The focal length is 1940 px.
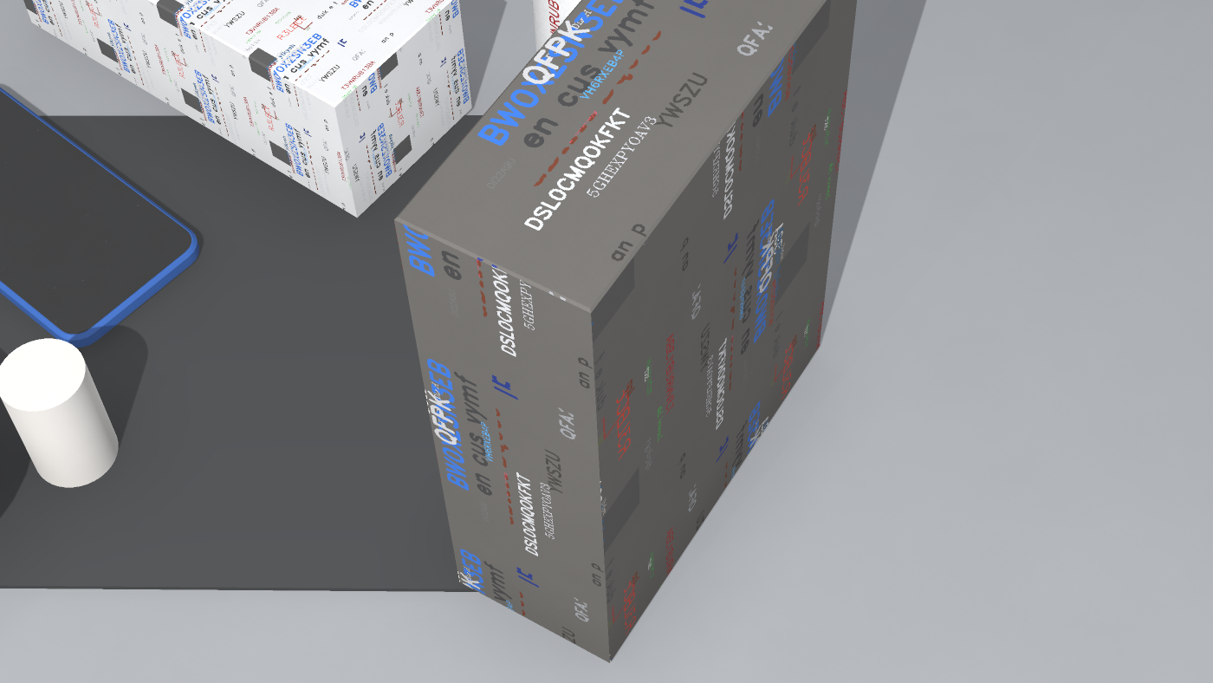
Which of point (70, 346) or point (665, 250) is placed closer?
point (665, 250)

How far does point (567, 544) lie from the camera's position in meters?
0.642

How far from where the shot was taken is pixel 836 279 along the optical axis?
0.798 metres

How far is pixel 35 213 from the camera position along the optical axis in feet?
2.678

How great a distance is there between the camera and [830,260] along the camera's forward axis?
2.638 feet

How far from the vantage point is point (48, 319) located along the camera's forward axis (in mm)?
784

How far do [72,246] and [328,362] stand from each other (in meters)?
0.123

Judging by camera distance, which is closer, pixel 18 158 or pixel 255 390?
pixel 255 390

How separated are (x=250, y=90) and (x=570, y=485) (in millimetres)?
278

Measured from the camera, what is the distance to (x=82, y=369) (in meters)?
0.714

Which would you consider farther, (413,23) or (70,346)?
(413,23)

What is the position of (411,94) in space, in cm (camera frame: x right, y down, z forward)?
(-8.1, -10.3, 80.7)

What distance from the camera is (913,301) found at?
2.594 feet

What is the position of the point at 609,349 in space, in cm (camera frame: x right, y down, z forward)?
(0.1, 0.2, 55.1)

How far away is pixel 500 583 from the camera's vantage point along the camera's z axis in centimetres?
69.7

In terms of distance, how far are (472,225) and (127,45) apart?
0.360 metres

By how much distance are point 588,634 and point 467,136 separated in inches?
8.22
